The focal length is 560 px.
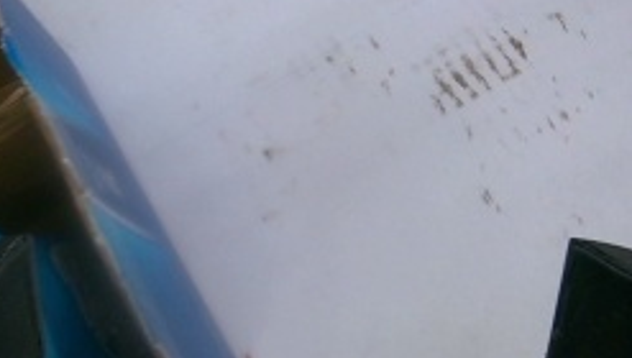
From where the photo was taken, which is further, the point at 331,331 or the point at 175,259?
the point at 331,331

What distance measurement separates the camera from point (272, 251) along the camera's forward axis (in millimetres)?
355

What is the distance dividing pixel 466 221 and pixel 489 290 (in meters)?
0.046

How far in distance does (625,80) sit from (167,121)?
0.300 meters

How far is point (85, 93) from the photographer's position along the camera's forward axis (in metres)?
0.343

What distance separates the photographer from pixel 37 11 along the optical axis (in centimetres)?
36.6

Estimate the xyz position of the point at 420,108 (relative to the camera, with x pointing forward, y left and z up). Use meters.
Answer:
(0.380, -0.067, 0.045)

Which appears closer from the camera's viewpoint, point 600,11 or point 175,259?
point 175,259

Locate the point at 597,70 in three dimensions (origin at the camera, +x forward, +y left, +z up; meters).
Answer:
(0.395, -0.181, 0.070)

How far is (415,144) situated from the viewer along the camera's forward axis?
37.5 centimetres

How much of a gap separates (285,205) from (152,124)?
0.103m

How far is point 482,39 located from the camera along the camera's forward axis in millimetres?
391

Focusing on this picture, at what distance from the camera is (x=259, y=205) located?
359mm

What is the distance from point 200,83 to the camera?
368mm

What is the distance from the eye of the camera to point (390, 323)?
0.355 meters

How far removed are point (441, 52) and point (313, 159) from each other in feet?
0.364

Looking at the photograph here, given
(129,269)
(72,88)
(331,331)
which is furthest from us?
(331,331)
